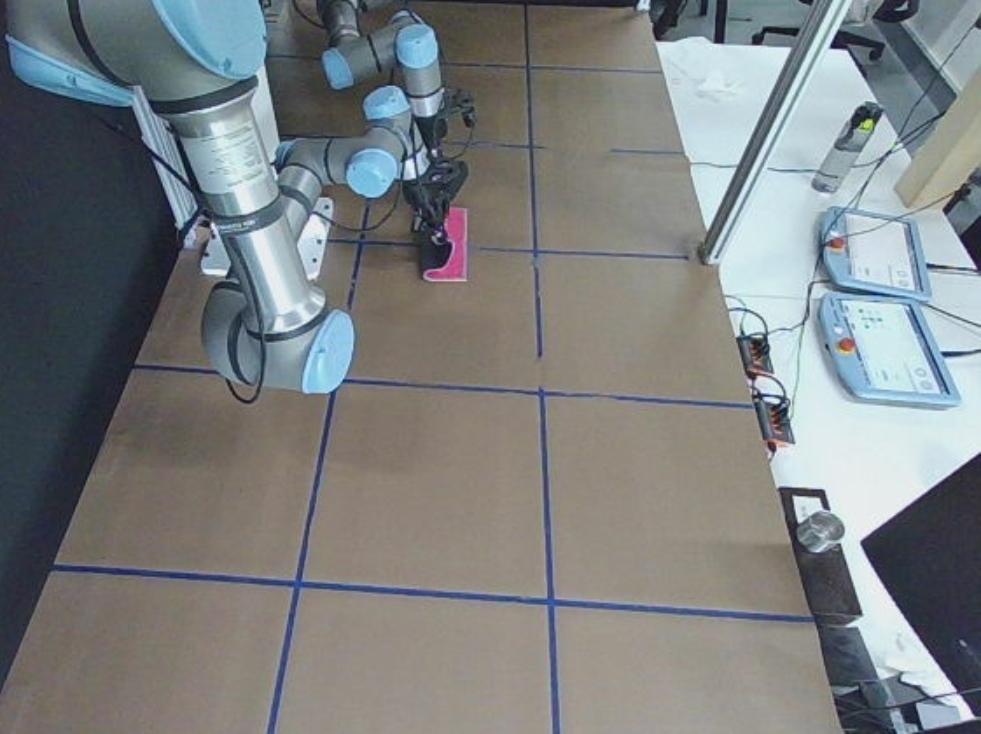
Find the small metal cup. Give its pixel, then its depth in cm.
(815, 532), 108.3 cm
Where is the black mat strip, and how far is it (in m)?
(833, 595), 1.052 m
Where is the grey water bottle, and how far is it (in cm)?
(855, 133), 165.6 cm
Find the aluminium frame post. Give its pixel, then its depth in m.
(772, 149), 1.185 m
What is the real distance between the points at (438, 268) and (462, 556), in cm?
65.2
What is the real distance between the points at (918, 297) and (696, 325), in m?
0.603
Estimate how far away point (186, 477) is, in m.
1.133
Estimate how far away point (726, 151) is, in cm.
186.5
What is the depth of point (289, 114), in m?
1.781
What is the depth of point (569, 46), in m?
2.007
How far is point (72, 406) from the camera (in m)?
1.231
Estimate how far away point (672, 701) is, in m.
0.925
